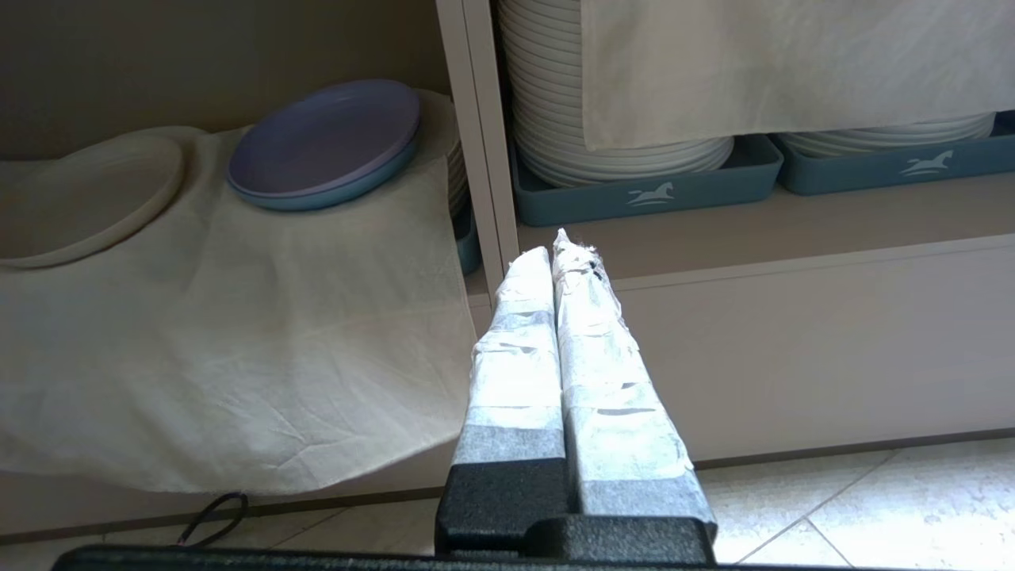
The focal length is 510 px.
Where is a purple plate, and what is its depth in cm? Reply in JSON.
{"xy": [322, 141], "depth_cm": 51.6}
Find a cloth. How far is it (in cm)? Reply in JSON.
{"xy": [234, 358], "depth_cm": 46.1}
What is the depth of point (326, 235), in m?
0.435
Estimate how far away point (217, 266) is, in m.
0.444
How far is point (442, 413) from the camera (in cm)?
50.0
